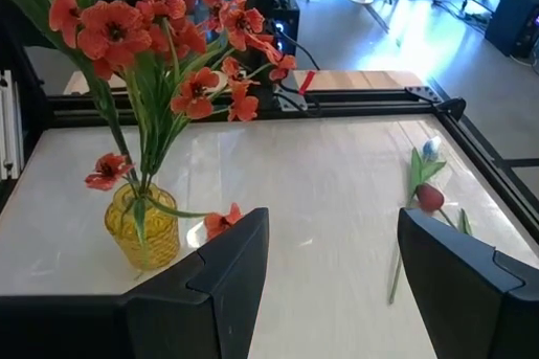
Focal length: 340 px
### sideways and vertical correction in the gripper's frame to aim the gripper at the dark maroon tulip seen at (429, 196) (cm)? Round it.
17 to the right; 16 down

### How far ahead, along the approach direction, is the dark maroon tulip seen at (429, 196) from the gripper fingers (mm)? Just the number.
366

